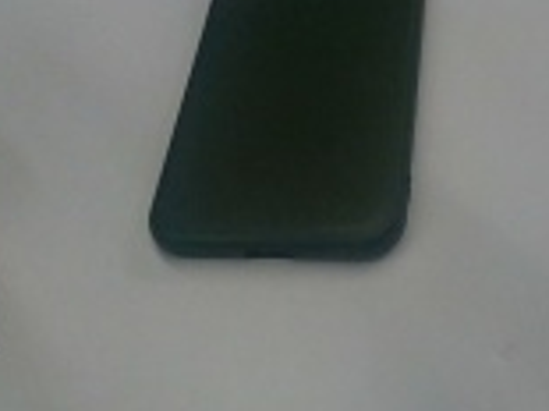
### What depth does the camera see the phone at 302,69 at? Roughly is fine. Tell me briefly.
I'd say 10 inches.

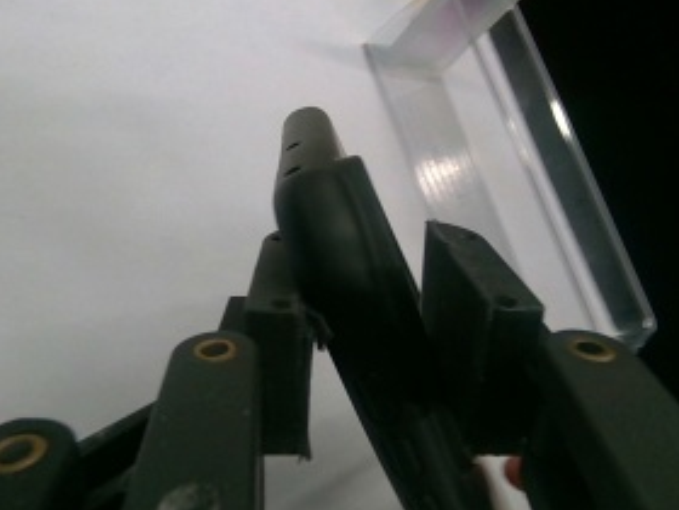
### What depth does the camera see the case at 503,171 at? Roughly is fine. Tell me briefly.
I'd say 18 inches.

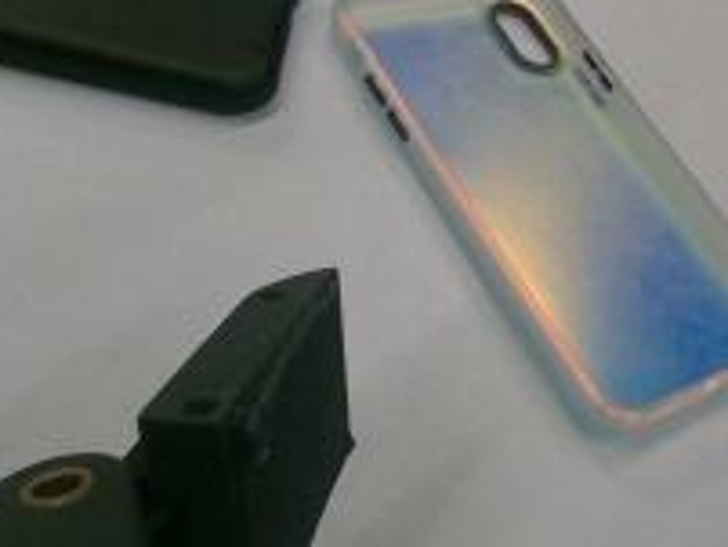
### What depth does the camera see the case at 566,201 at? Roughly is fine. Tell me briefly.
I'd say 8 inches.

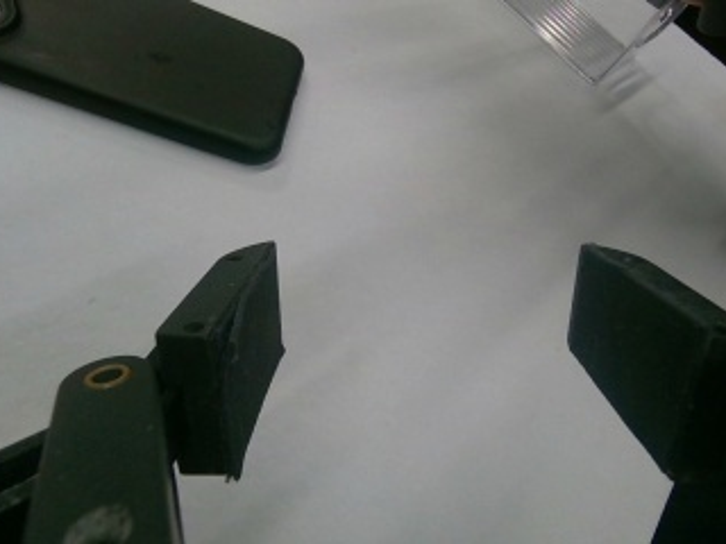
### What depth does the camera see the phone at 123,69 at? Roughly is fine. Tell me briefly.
I'd say 7 inches.

